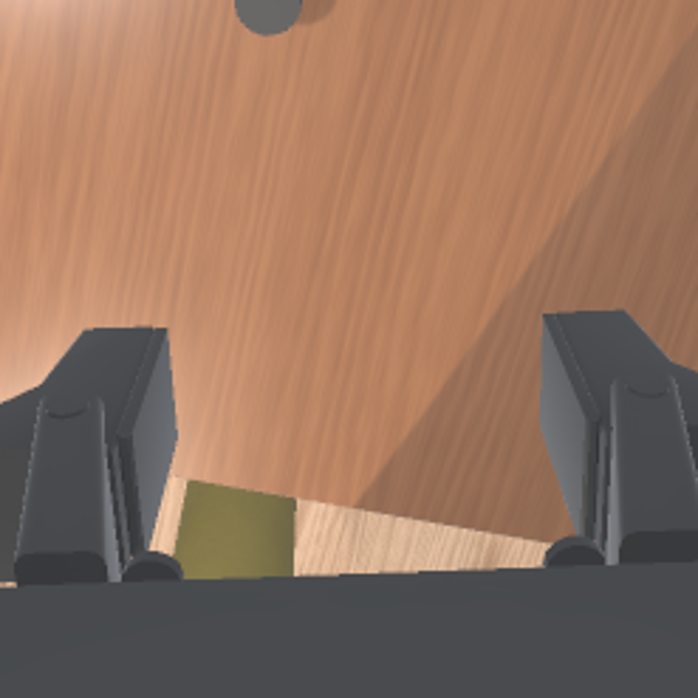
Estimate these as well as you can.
est. distance the surface at (642, 1) to the surface at (193, 385): 27.7 cm
est. distance the surface at (21, 224) to the surface at (80, 145): 4.9 cm
est. distance the surface at (117, 97) to the surface at (317, 476): 21.8 cm
camera-to-surface at (117, 97) distance: 45.6 cm
